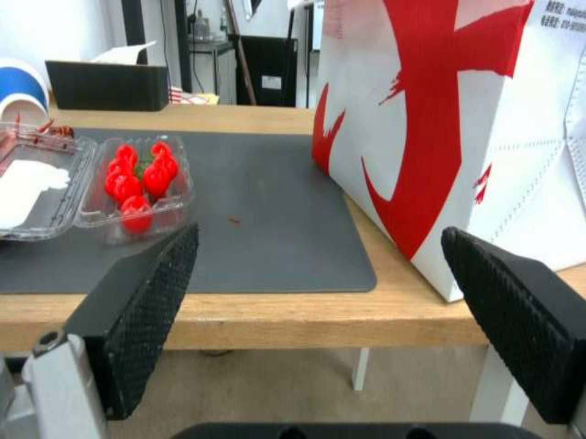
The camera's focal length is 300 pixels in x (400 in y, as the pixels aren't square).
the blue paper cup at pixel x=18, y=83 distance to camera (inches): 19.1
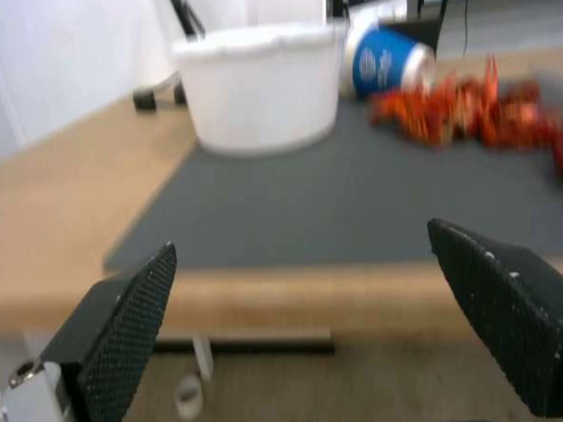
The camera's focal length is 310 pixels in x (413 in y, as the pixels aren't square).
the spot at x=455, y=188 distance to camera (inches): 9.9
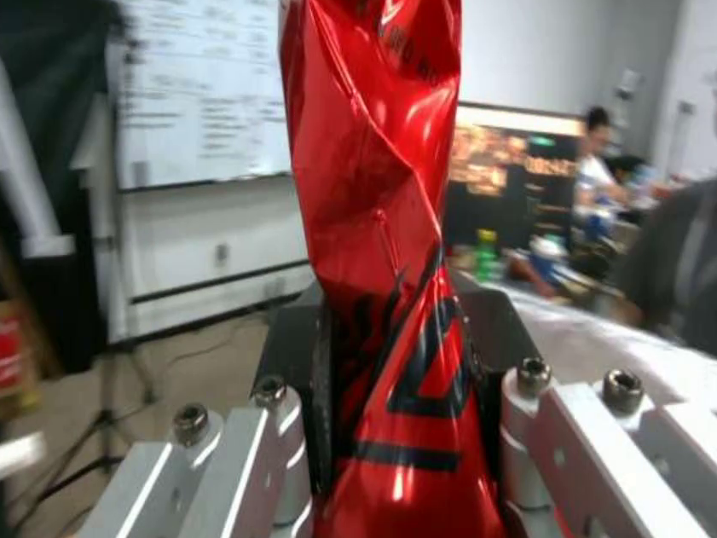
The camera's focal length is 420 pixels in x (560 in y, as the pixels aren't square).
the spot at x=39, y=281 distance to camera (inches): 83.5
